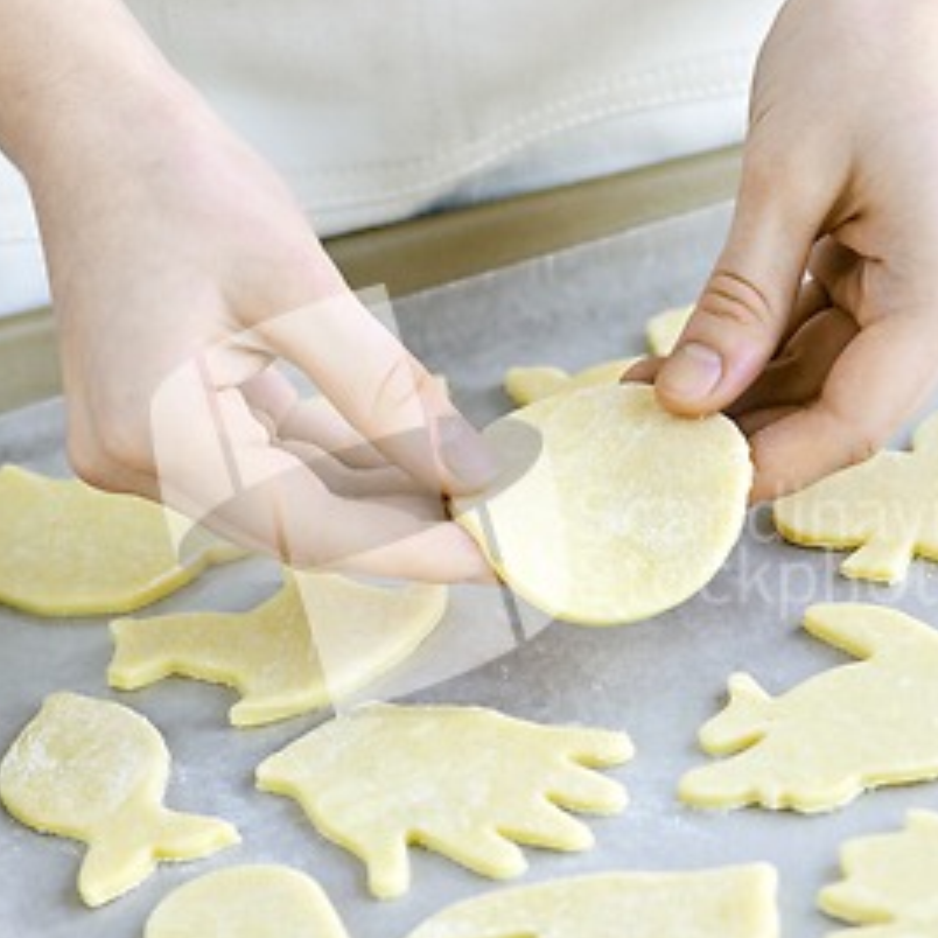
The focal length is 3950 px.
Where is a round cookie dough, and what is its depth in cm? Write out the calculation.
Location: (610, 502)
Edge pixels: (463, 523), (747, 484)
Apparent span = √((747 - 463)² + (523 - 484)²) = 287 px
Physical span ≈ 6.7 cm
Depth = focal length · physical span / apparent span = 3950 · 6.7 / 287 = 92.2 cm
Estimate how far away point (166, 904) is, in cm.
86.0
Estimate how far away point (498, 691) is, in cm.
92.7
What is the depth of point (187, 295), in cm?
87.8
